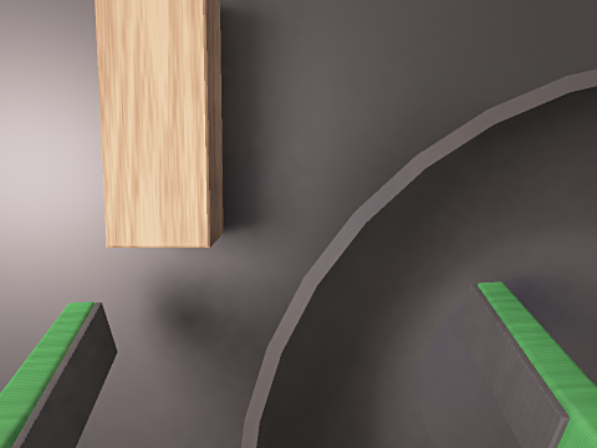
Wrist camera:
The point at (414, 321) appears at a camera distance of 0.129 meters.
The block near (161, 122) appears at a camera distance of 0.099 meters.
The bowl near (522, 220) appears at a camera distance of 0.123 meters.
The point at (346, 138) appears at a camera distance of 0.126 meters.
